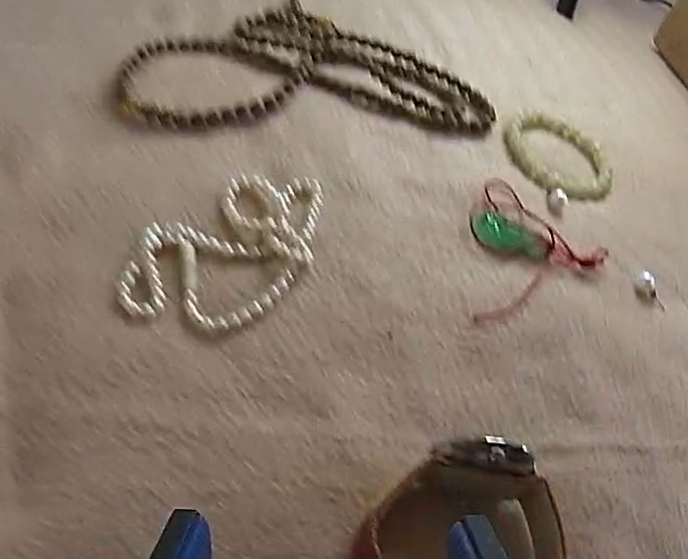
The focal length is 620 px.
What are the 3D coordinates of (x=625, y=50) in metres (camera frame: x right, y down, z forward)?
(0.221, -0.188, 0.434)

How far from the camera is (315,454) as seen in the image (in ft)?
0.56

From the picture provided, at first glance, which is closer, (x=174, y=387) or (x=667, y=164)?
(x=174, y=387)

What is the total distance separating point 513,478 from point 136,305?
0.410 ft

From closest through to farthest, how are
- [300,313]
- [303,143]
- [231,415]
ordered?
1. [231,415]
2. [300,313]
3. [303,143]

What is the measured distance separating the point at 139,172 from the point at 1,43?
12.6 centimetres

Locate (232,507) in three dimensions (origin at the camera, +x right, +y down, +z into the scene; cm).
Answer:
(-3.0, 6.1, 15.6)

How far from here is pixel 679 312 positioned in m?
0.25

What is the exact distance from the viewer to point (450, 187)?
0.841 ft

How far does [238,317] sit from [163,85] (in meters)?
0.13

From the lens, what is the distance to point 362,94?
280 millimetres

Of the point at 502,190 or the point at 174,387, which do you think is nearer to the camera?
the point at 174,387

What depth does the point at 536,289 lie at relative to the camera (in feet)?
0.76

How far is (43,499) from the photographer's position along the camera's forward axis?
144 millimetres

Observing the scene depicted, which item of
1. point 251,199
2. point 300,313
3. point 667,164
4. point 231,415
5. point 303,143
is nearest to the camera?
point 231,415

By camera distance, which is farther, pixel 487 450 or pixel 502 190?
pixel 502 190

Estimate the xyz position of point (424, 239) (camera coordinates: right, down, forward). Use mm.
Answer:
(31, -15, 234)

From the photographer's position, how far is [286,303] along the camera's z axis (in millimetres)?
201

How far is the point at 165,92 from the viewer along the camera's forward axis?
0.833 feet

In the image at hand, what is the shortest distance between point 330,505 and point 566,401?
94 mm

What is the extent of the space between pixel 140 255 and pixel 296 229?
56mm

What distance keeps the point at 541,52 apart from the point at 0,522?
1.275ft

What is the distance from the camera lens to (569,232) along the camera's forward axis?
10.24 inches
